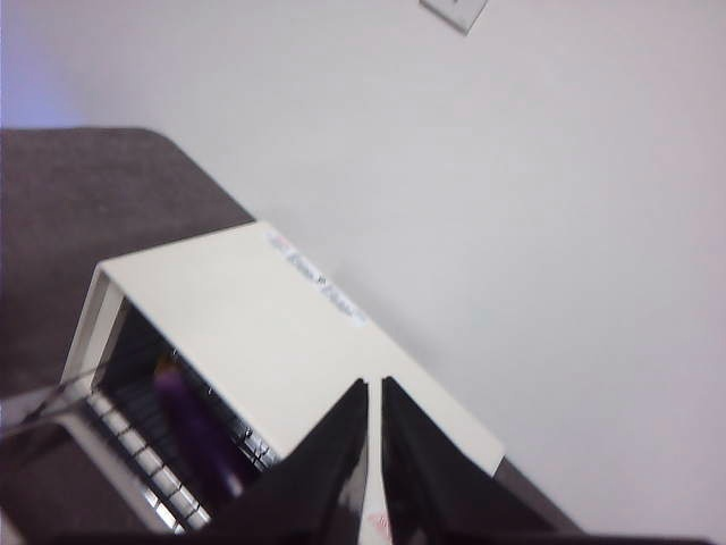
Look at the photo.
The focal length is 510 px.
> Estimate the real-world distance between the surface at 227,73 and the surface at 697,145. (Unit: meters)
0.735 m.
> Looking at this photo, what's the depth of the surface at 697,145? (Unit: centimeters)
60.2 cm.
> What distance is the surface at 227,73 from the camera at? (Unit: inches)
35.8 in.
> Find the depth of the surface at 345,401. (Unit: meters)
0.105 m.
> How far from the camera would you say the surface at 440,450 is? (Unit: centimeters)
8.4 cm.
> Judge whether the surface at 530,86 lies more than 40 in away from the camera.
No.
